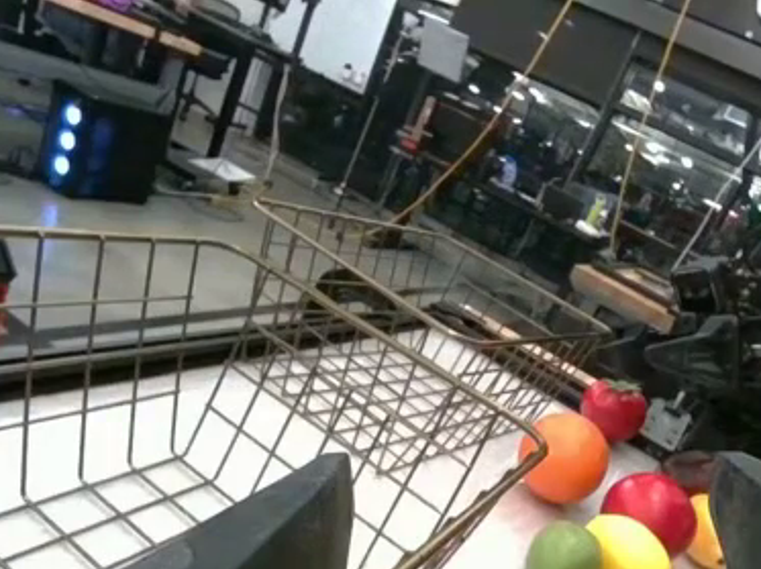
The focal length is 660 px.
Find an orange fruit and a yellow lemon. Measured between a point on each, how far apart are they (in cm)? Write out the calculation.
Orange fruit: pixel (568, 476), depth ≈ 50.9 cm
Yellow lemon: pixel (635, 557), depth ≈ 43.3 cm
Gap across the image ≈ 5.3 cm
Depth gap = 50.9 - 43.3 = 7.6 cm
Straight-line distance = √(gap across the image² + depth gap²) = √(5.3² + 7.6²) = 9.3 cm
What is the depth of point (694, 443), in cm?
71.2
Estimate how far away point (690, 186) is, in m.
4.399
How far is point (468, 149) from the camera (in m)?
4.573
